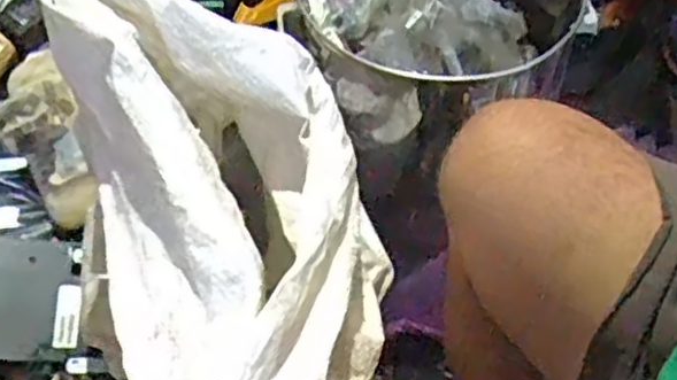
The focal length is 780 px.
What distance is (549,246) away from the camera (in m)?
0.468

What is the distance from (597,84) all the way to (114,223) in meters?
0.703

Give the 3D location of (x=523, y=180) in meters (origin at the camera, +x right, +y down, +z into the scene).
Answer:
(0.114, -0.006, 0.472)

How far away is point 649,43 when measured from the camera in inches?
39.41

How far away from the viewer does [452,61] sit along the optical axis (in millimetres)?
801

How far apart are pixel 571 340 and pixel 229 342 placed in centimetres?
21.8

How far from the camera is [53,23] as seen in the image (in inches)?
24.66

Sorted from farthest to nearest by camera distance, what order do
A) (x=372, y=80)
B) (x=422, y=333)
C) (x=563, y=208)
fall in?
(x=422, y=333)
(x=372, y=80)
(x=563, y=208)

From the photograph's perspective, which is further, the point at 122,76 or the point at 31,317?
the point at 31,317

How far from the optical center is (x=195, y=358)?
50.4 cm

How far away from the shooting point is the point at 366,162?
0.859 m

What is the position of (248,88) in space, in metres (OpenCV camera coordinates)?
(-0.074, -0.084, 0.660)

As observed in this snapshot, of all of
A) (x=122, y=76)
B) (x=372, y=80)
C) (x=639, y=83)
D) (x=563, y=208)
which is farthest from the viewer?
(x=639, y=83)

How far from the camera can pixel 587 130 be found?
489mm

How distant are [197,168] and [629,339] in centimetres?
31.1

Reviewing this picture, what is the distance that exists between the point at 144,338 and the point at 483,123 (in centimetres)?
27.3

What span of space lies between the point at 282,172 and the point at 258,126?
0.048 metres

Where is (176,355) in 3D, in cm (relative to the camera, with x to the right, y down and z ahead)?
(-10.4, 10.7, 51.9)

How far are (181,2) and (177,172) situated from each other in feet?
0.513

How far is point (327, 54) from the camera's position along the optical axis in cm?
76.1

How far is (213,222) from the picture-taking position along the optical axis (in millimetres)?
545

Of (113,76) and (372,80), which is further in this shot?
(372,80)
